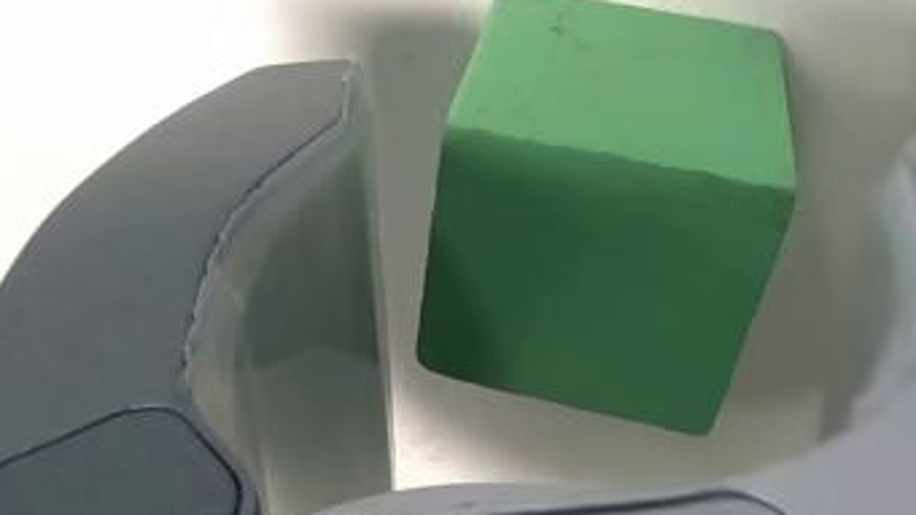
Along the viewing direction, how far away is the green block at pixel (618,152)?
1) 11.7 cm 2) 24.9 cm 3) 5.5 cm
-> 1) 11.7 cm
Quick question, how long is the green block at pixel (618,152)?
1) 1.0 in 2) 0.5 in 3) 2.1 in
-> 3) 2.1 in
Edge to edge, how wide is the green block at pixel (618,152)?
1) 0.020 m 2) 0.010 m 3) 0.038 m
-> 3) 0.038 m
